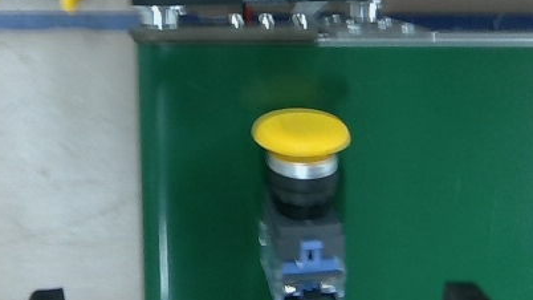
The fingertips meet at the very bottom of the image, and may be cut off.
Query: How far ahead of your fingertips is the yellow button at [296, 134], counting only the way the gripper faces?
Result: 10.4cm
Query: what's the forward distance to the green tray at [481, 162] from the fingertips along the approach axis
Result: 13.0cm
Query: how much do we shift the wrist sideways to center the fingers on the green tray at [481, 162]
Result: right: 11.8cm
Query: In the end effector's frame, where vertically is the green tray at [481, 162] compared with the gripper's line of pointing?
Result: up: 0.3cm
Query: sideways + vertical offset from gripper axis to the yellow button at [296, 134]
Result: right: 2.7cm; up: 2.2cm
